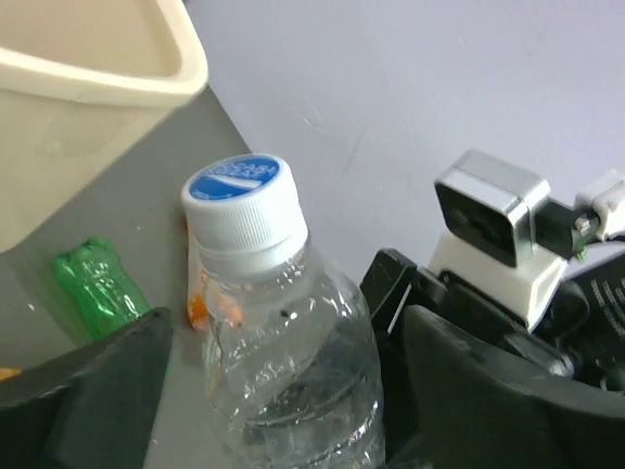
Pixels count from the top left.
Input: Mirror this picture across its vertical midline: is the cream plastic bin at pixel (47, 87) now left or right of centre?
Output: Right.
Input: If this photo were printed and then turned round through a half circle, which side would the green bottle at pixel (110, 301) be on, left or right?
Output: Right.
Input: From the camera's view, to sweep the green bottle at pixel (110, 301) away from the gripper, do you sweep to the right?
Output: No.
